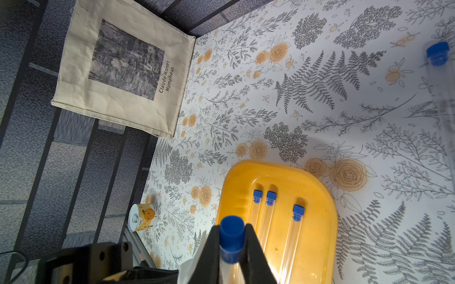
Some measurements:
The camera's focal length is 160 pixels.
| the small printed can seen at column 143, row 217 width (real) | 8.9 centimeters. |
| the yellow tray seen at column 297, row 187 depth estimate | 24.8 centimeters. |
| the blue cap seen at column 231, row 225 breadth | 1.3 centimeters. |
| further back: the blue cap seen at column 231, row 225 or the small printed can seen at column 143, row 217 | The small printed can. |
